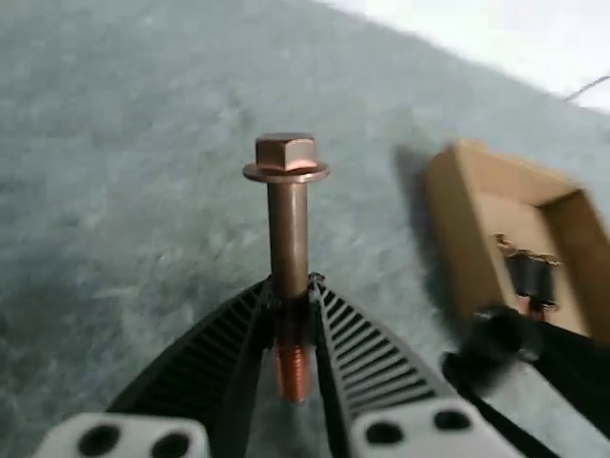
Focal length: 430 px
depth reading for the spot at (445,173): 32.4 centimeters
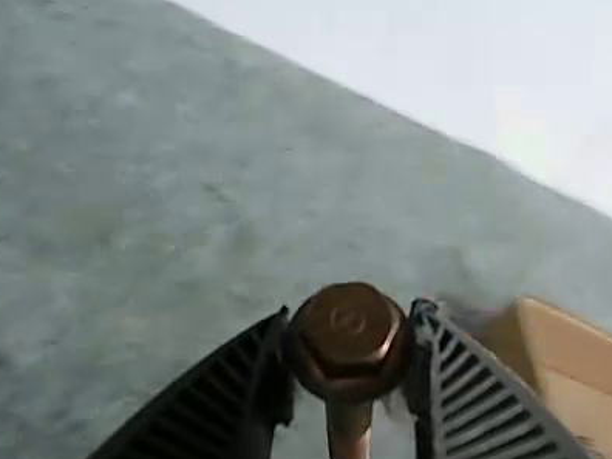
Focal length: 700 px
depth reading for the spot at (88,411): 24.3 centimeters
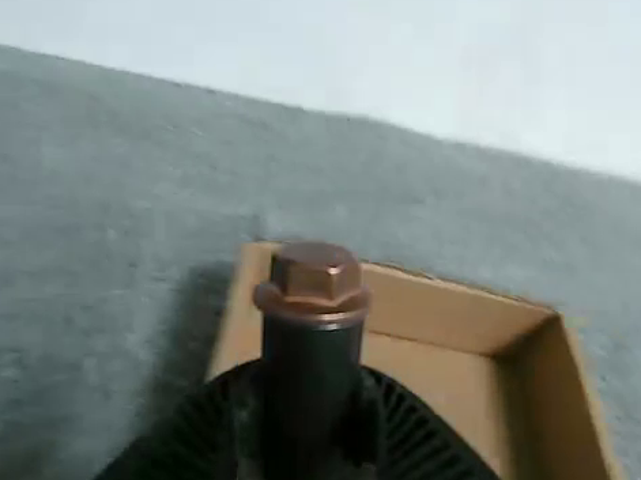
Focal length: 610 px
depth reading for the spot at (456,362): 30.2 centimeters
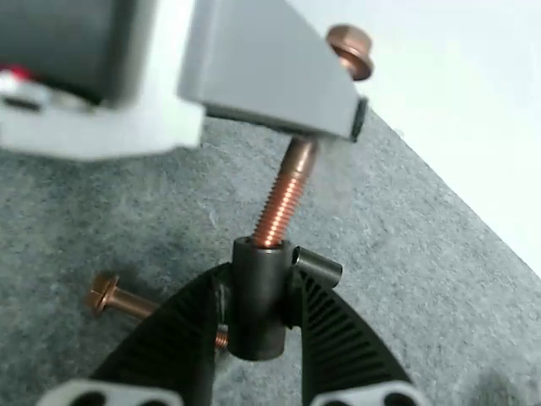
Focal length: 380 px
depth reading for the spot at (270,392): 19.8 centimeters
